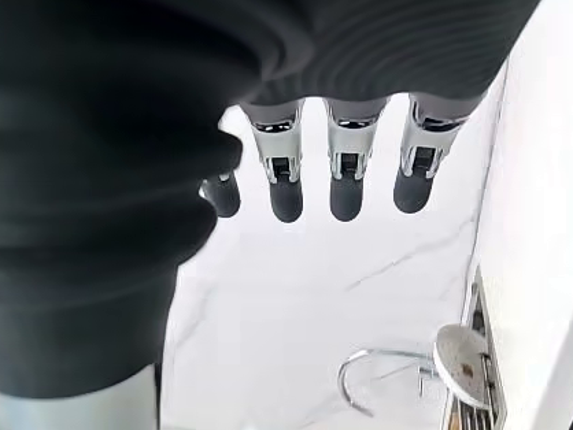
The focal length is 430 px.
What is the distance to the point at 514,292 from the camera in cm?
56.5

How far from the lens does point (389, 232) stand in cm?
95.9

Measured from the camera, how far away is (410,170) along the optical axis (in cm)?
15.7

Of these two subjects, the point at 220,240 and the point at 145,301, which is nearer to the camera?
the point at 145,301

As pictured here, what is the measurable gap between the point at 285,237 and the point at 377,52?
960mm

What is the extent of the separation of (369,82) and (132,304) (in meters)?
0.061

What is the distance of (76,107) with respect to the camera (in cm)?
4.9

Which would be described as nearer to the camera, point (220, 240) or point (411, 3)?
point (411, 3)

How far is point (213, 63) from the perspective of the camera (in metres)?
0.060

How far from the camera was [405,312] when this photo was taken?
1059mm

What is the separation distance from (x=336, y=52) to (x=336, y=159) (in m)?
0.088

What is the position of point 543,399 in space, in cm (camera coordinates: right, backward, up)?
(26.4, -41.0, -18.8)

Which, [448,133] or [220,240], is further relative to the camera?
[220,240]

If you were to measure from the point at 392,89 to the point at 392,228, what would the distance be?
88.8 cm

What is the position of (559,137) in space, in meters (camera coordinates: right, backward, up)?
(0.287, -0.456, 0.080)

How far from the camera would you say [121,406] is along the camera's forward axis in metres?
0.066

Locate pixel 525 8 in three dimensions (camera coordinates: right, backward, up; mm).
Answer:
(40, -75, 34)

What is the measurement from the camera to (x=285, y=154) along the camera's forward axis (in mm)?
163

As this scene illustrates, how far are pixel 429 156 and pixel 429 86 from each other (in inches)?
2.34

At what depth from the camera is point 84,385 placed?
0.201ft

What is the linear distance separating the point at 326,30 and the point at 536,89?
1.991 feet

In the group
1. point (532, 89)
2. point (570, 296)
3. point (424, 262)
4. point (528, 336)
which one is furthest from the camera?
point (424, 262)

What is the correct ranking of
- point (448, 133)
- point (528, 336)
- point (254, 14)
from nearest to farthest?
point (254, 14) < point (448, 133) < point (528, 336)
